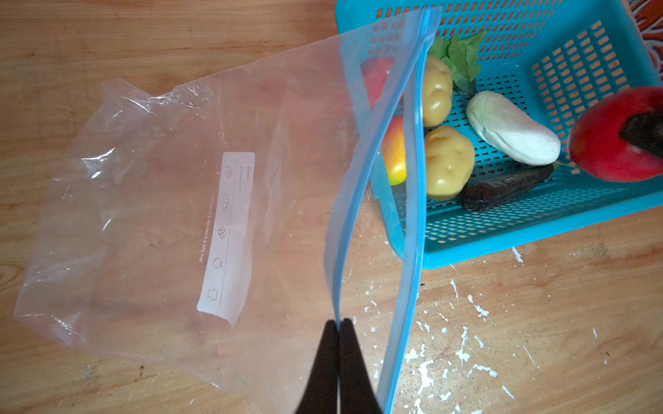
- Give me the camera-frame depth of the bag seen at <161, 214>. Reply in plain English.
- It's roughly 269 mm from the lens.
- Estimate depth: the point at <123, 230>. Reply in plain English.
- I'd estimate 260 mm.
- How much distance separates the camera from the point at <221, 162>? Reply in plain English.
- Maybe 288 mm.
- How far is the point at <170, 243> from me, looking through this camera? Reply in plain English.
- Depth: 264 mm.
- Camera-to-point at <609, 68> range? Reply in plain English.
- About 288 mm from the camera.
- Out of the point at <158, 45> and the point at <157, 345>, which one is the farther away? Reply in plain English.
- The point at <158, 45>, it's more distant.
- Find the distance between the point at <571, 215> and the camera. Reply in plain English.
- Estimated at 218 mm.
